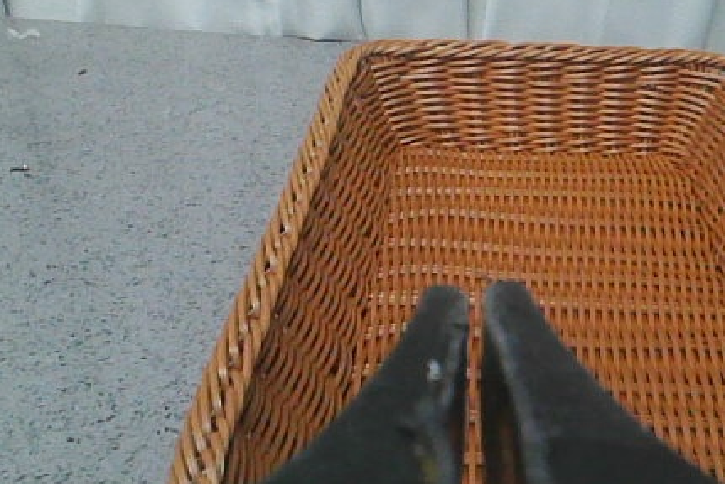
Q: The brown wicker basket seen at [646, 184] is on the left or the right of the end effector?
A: It's right for the brown wicker basket seen at [646, 184].
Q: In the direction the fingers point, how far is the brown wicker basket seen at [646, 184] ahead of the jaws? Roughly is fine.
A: About 33 centimeters, forward only.
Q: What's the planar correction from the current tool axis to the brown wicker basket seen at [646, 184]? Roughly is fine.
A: The sideways and vertical offset from the gripper's axis to the brown wicker basket seen at [646, 184] is 10 centimeters right and 11 centimeters down.
